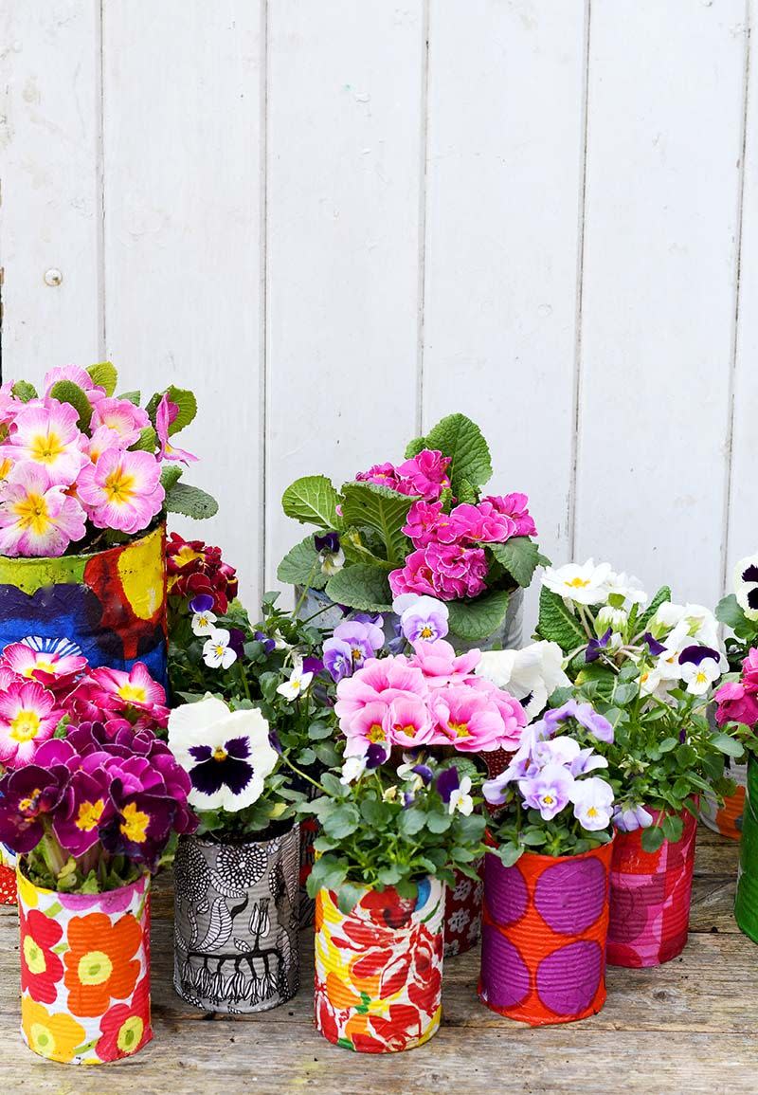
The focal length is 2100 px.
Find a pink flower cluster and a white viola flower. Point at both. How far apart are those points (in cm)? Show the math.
Pink flower cluster: pixel (426, 703), depth ~ 129.3 cm
White viola flower: pixel (526, 673), depth ~ 138.5 cm
Offset in the image plane ~ 6.9 cm
Depth offset = 138.5 - 129.3 = 9.2 cm
Distance = sqrt(offset in the image plane**2 + depth offset**2) = sqrt(6.9**2 + 9.2**2) = 11.5 cm
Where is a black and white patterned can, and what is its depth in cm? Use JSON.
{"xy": [238, 922], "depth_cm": 130.4}
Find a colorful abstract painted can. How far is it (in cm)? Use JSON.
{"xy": [85, 973], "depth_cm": 124.5}
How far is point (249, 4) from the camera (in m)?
1.603
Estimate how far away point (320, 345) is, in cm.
165.6
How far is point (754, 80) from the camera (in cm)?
162.0
